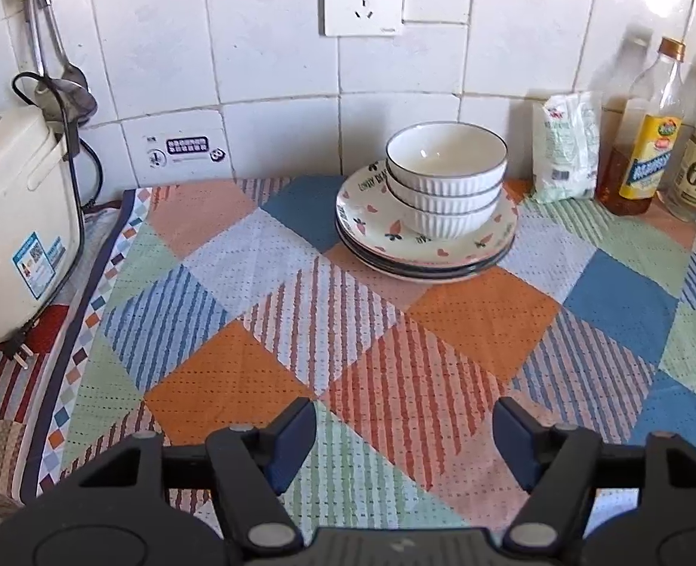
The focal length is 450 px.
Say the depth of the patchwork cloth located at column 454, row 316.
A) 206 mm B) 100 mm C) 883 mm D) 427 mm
D) 427 mm
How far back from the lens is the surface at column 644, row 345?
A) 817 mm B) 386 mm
B) 386 mm
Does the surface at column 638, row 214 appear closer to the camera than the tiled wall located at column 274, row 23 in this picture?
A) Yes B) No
B) No
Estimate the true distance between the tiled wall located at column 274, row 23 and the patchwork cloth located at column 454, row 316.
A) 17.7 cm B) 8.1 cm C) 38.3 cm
C) 38.3 cm
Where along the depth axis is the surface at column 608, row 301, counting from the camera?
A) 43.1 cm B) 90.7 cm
A) 43.1 cm
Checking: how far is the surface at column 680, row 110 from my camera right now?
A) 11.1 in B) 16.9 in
B) 16.9 in
